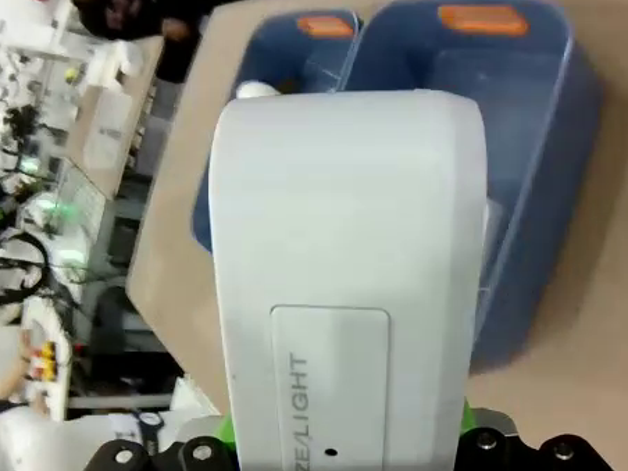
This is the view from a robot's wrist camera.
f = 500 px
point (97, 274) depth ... 1.8 metres
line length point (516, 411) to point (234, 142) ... 0.3 metres
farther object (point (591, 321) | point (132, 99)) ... point (132, 99)
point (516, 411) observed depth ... 0.3 metres
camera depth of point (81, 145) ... 2.2 metres
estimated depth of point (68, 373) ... 1.9 metres
